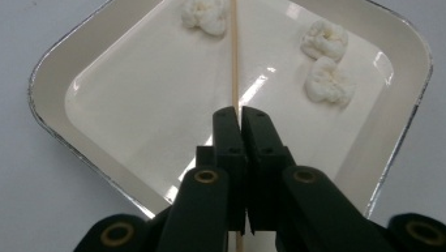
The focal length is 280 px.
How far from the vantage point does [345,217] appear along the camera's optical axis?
0.058 metres

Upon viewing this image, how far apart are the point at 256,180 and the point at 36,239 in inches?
3.76

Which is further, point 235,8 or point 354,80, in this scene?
point 235,8

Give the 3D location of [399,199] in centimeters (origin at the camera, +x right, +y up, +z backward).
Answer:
(7.8, -3.2, -12.9)

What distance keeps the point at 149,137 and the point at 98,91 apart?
0.120 feet

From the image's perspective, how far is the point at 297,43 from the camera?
158 mm

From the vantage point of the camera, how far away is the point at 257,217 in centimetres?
7.9

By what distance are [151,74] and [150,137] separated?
35mm

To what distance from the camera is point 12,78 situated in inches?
5.50

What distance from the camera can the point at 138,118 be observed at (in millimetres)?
134

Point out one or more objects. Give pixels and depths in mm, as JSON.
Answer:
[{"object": "thin wooden skewer", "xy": [232, 43], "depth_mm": 155}, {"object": "white rectangular tray", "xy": [51, 68], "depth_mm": 126}]

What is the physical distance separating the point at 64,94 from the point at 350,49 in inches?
6.01

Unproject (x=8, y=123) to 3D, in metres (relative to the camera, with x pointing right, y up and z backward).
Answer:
(-0.103, 0.001, -0.130)

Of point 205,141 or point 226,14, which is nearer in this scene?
point 205,141

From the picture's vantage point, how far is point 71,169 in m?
0.124

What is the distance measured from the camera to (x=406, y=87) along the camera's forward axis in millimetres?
143

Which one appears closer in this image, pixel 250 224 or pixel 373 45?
pixel 250 224

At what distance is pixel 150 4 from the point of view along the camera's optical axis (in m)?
0.159
